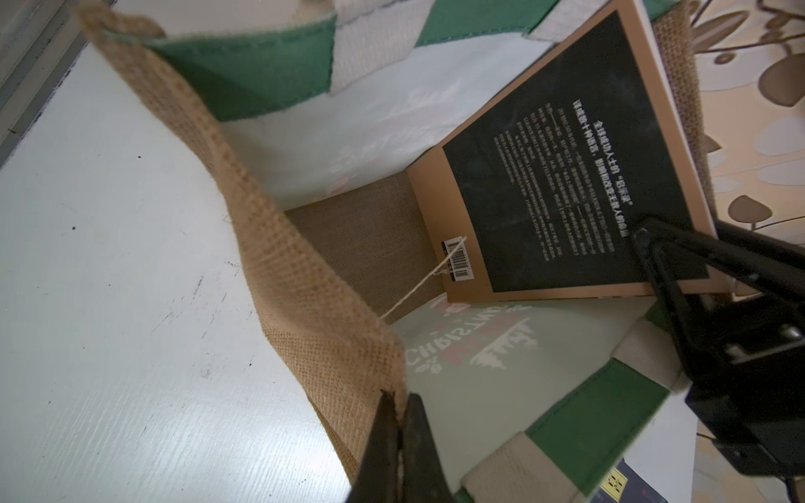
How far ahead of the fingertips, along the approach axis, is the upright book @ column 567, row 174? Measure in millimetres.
131 millimetres.
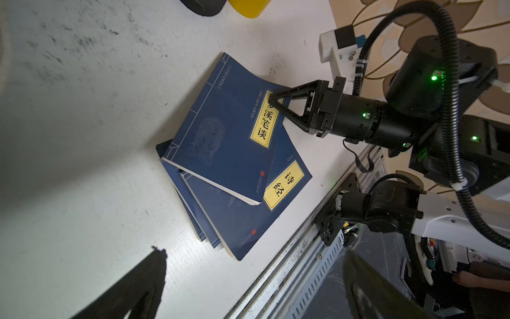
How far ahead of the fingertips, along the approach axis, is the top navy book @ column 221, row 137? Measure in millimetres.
154 millimetres.
